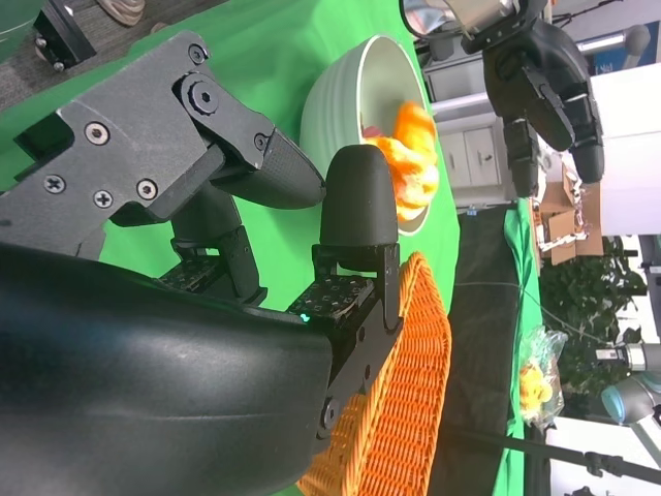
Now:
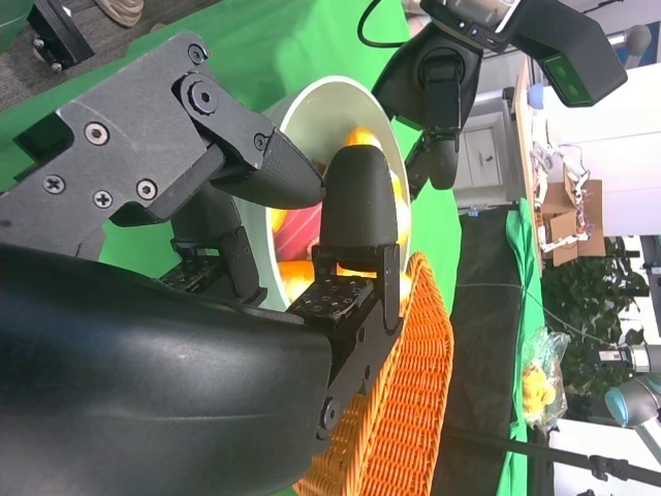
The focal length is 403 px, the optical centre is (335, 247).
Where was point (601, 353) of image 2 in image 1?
[598, 352]
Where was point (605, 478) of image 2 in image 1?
[600, 475]
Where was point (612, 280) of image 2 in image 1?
[611, 279]
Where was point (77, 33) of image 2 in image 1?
[79, 32]
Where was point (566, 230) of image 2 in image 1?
[564, 230]
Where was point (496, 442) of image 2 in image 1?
[493, 439]
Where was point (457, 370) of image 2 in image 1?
[454, 368]
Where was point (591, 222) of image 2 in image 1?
[589, 222]
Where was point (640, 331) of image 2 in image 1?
[638, 330]
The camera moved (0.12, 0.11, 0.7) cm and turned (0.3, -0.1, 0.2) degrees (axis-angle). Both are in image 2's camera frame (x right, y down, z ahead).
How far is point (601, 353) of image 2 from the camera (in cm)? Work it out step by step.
In image 1: (598, 352)
Lens distortion: small
Corrected for the turn = (598, 352) rotated by (-0.3, 0.1, -0.2) degrees = (600, 353)
Disparity in x = 600 - 601 = -1 px, too small to triangulate
Estimated depth ~ 114.3 cm
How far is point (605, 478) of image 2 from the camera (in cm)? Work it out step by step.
In image 1: (600, 475)
Lens distortion: small
Corrected for the turn = (600, 475) rotated by (-0.3, 0.1, -0.2) degrees = (603, 477)
Disparity in x = 603 - 605 = -2 px, too small to triangulate
Estimated depth ~ 74.6 cm
